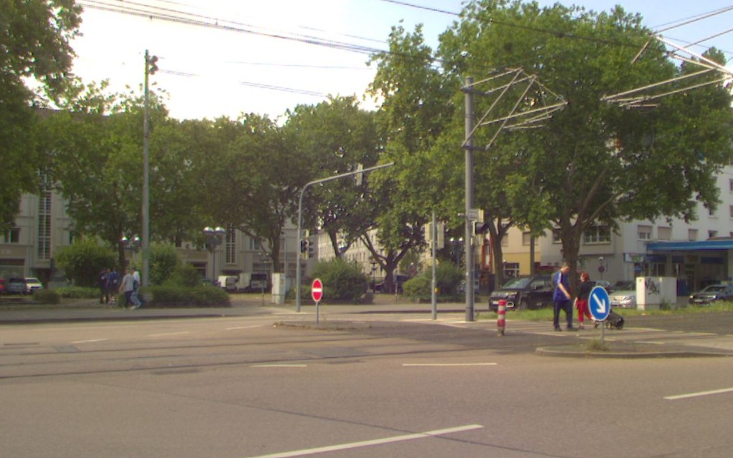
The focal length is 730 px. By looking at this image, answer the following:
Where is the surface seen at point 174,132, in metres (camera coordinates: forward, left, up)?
(59.01, 15.43, 7.47)

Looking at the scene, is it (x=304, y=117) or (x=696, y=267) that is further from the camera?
(x=696, y=267)

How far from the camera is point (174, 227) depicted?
192 feet

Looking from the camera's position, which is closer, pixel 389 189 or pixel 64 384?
pixel 64 384

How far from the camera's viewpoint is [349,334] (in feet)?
58.0

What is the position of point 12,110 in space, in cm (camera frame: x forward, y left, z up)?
(2984, 1437, 460)

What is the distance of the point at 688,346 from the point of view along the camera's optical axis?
14.5 meters

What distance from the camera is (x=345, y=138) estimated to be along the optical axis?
69391 mm

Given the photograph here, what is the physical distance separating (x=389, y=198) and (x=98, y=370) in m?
58.9

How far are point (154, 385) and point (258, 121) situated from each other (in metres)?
61.8

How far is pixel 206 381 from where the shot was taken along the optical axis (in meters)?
9.53

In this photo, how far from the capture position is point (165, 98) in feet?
219

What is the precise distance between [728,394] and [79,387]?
8.21 meters

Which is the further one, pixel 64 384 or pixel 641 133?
pixel 641 133

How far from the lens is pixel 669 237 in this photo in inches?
2879

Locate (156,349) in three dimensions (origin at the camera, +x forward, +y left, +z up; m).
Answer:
(13.59, 3.91, -2.17)

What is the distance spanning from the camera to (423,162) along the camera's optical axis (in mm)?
49083

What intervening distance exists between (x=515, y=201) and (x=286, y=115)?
3698 centimetres

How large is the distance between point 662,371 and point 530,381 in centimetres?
262

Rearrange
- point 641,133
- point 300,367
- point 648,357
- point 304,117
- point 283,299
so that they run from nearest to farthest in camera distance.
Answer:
1. point 300,367
2. point 648,357
3. point 283,299
4. point 641,133
5. point 304,117

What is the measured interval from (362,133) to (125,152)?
20358mm

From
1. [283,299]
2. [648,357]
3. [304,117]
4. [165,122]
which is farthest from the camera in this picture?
[304,117]

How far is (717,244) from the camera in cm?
6461
